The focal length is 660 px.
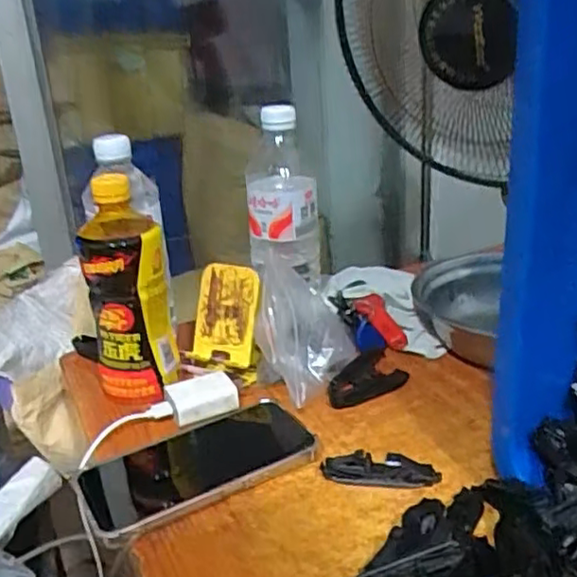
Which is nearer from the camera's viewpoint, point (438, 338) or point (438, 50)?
point (438, 338)

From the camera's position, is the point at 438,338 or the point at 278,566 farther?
the point at 438,338

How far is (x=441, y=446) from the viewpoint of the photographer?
0.50m

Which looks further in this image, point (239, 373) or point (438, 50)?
point (438, 50)

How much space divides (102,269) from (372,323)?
25.4cm

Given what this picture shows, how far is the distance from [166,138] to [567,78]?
156.8 cm

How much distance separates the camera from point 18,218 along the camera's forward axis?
4.331 ft

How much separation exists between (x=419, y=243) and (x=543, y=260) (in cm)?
114.6

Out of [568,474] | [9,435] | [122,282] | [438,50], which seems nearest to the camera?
[568,474]

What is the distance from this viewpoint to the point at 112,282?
529 mm

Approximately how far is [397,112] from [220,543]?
1049mm

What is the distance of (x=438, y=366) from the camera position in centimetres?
60.1

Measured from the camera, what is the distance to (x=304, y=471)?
475 mm

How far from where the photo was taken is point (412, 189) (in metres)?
1.38

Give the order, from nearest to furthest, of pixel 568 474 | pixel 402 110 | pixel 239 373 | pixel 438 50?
pixel 568 474, pixel 239 373, pixel 438 50, pixel 402 110

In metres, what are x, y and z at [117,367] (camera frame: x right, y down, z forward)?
(-0.145, 0.067, 0.563)

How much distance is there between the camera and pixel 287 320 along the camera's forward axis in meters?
0.61

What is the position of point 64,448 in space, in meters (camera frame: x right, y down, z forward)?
(-0.237, 0.170, 0.701)

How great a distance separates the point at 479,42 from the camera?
716mm

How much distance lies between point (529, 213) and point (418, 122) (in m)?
1.02

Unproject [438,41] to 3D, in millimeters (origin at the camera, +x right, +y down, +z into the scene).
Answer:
(177, -292, 786)

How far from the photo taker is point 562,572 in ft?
0.99

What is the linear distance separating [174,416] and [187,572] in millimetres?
156
